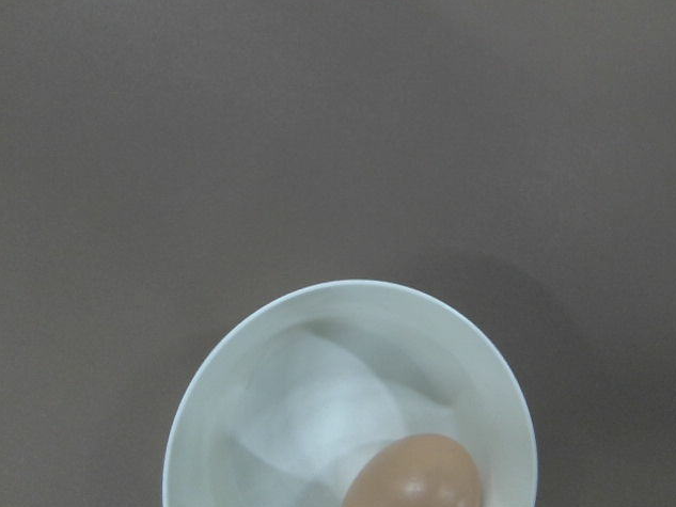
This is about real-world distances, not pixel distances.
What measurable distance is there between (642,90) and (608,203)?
62mm

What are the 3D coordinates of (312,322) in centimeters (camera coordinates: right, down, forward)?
(-1.0, 2.7, 19.5)

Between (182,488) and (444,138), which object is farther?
(444,138)

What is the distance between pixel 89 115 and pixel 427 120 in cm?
14.3

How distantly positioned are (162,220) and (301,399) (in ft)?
0.298

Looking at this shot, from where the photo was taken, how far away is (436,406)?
199mm

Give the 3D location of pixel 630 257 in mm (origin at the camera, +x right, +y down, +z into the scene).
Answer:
(134, 2, 227)

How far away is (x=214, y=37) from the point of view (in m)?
0.215

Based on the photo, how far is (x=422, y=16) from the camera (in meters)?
0.230

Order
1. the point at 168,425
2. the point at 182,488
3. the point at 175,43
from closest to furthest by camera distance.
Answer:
the point at 182,488 → the point at 168,425 → the point at 175,43

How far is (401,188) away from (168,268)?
0.103 m

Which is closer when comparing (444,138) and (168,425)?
(168,425)

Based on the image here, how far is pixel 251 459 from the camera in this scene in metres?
0.189

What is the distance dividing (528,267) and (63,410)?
19.7 centimetres

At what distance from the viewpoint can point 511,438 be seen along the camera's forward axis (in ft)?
0.545

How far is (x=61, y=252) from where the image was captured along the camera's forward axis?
0.638 ft

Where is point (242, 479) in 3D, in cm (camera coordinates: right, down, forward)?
(-3.6, 8.5, 18.7)

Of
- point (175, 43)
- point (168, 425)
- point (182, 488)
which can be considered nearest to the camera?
point (182, 488)

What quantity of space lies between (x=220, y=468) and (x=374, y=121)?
15.4cm

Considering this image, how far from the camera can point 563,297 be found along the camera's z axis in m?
0.220

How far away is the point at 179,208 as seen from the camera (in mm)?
203

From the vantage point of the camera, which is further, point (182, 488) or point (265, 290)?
point (265, 290)

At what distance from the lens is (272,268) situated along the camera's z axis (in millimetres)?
204
